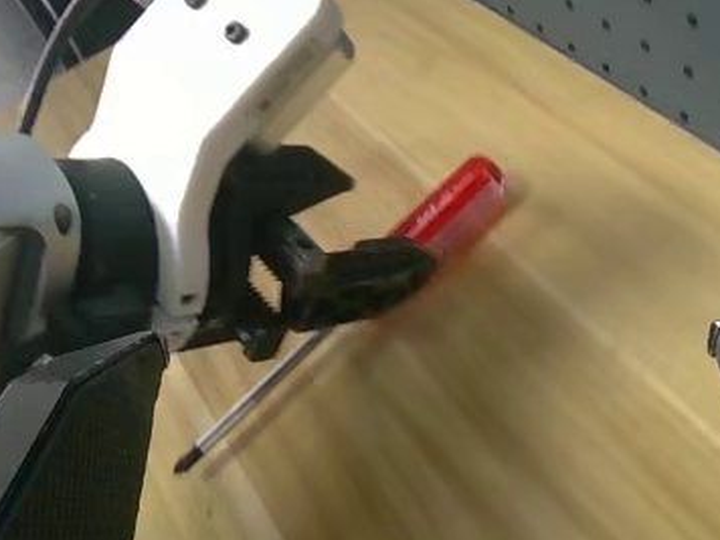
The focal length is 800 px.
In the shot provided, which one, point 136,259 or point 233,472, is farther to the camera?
point 233,472

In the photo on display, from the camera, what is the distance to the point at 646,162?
1.207 feet

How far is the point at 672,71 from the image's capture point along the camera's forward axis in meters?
0.35

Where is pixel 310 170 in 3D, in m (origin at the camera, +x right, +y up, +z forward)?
(-0.017, 0.034, 0.277)

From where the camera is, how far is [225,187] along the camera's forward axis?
24.1cm

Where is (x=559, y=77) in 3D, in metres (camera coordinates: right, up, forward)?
(0.104, 0.100, 0.416)

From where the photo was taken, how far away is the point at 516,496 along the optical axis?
293mm

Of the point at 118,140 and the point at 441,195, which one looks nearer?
the point at 118,140

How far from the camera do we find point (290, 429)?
1.113 ft

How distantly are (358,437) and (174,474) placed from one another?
0.08m

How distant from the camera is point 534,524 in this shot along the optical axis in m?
0.28

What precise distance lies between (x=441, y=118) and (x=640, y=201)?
11.7 centimetres

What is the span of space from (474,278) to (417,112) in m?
0.12

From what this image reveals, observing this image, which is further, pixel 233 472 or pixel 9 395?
pixel 233 472

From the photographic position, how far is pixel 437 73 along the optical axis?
44.7 centimetres

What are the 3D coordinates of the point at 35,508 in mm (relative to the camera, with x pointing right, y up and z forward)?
(-29, -21, 70)

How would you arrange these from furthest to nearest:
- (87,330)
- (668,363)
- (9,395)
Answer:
(668,363), (87,330), (9,395)

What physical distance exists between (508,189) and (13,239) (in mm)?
242

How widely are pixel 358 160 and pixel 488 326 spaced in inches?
4.99

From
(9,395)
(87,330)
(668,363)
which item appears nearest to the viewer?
(9,395)

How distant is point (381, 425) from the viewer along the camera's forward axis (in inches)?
12.98

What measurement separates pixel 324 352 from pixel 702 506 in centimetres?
16.5

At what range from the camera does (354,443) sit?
32.8 cm
